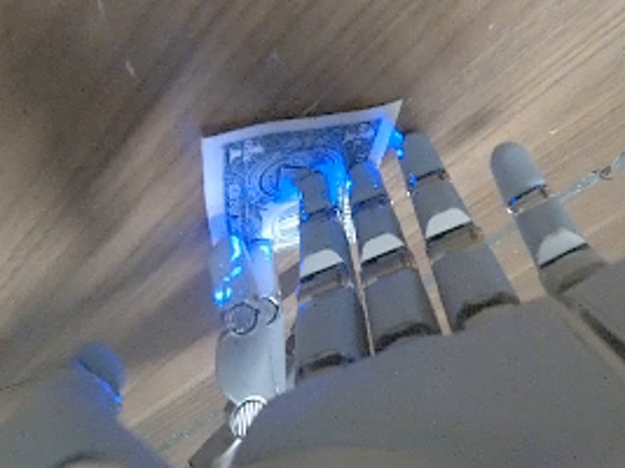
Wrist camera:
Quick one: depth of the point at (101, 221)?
The depth is 150 mm.

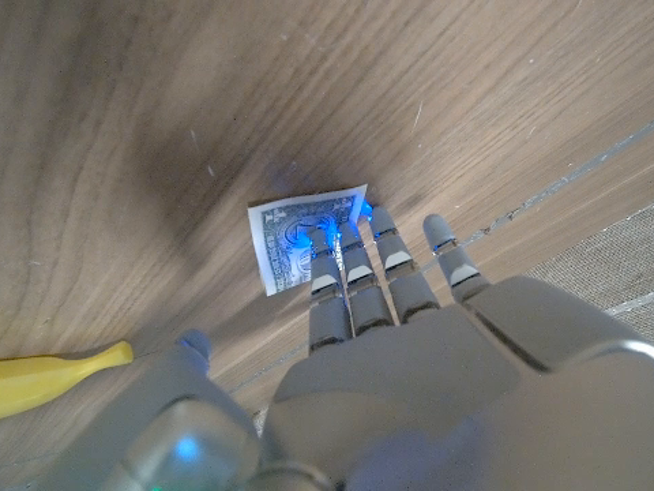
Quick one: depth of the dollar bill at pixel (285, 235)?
The depth is 148 mm.

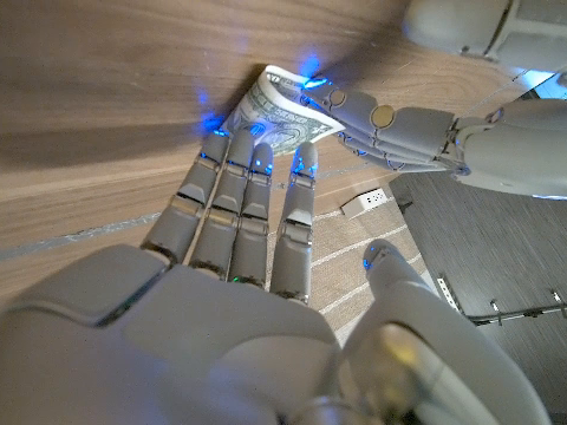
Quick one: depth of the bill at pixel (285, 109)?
The depth is 147 mm.

